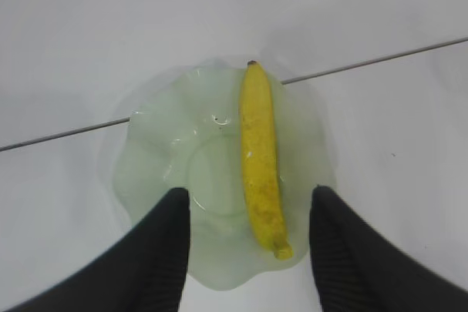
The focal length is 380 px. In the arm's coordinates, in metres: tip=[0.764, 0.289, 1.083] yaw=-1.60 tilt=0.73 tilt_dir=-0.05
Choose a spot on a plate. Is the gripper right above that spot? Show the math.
Plate: at (149, 174)
Going straight down, the gripper lands at: (241, 244)
Error right in the image ≈ -0.097 m
Error up in the image ≈ 0.068 m
Image right, in the arm's axes = (cos(yaw), sin(yaw)) = (cos(-1.60), sin(-1.60)) = (-0.029, -1.000)
Image up, in the arm's axes = (-sin(yaw), cos(yaw)) = (1.000, -0.029)
Move = error right × image right + error up × image up = -0.097 × (-0.029, -1.000) + 0.068 × (1.000, -0.029) = (0.071, 0.095) m
Goal = tip + move = (0.764, 0.289) + (0.071, 0.095) = (0.835, 0.384) m
Length of the move = √(0.071² + 0.095²) = 0.119 m
Lined up (within 0.02 m)? 0.119 ≥ 0.02, so no
